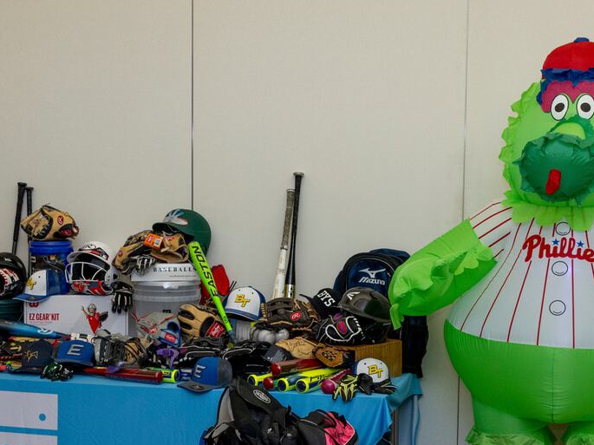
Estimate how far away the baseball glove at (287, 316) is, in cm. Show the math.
Edge pixels: (261, 308), (318, 321)
True span: about 23.4 cm
Apparent span = sqrt((318 - 261)^2 + (321 - 308)^2) = 58 px
Focal length: about 1170 px
Distance = focal length * true span / apparent span = 1170 * 23.4 / 58 = 472.0 cm
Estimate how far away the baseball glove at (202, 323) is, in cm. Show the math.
Edge pixels: (179, 326), (226, 327)
True span: about 19.0 cm
Apparent span = sqrt((226 - 179)^2 + (327 - 326)^2) = 47 px
Distance = focal length * true span / apparent span = 1170 * 19.0 / 47 = 473.0 cm
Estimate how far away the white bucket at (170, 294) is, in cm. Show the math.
Edge pixels: (133, 291), (201, 291)
True span: about 28.6 cm
Apparent span = 201 - 133 = 68 px
Distance = focal length * true span / apparent span = 1170 * 28.6 / 68 = 492.1 cm
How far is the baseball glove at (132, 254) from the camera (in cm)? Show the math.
Edge pixels: (151, 230), (119, 273)
True span: about 22.3 cm
Apparent span = sqrt((151 - 119)^2 + (273 - 230)^2) = 54 px
Distance = focal length * true span / apparent span = 1170 * 22.3 / 54 = 483.2 cm
